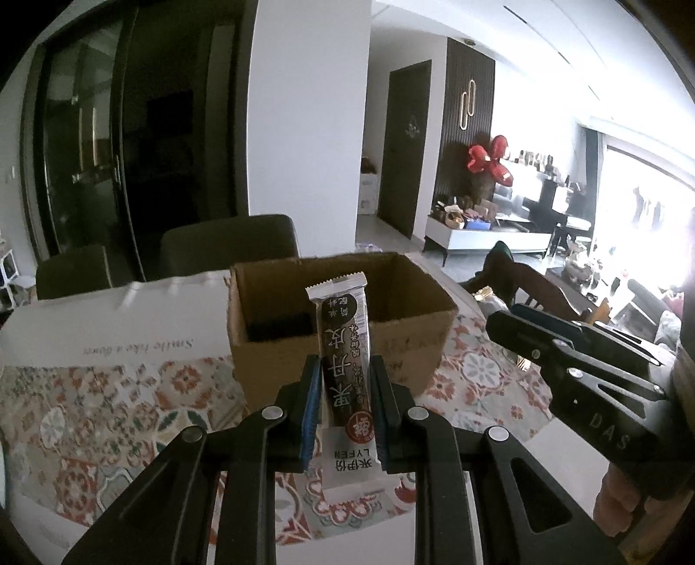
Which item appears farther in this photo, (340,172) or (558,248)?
(558,248)

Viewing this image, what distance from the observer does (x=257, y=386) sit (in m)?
0.237

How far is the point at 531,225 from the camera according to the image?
9.310 feet

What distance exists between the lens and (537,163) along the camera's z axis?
2.455m

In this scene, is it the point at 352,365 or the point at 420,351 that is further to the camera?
the point at 420,351

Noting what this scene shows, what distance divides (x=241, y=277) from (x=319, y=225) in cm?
118.1

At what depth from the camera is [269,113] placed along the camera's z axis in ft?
3.360

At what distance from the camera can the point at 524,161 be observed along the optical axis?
7.823 ft

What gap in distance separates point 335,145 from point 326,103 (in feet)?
0.786

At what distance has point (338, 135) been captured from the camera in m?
1.199

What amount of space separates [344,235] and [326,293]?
143.6cm

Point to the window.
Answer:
[630, 204]

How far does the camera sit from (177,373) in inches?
13.55

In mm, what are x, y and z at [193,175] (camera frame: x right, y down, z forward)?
(-843, -670, 1209)

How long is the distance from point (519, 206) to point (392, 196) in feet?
5.557

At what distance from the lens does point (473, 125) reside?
206.0cm

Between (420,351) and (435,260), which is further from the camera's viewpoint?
(435,260)

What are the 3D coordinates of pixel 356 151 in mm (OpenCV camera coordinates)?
(66, -767, 1277)
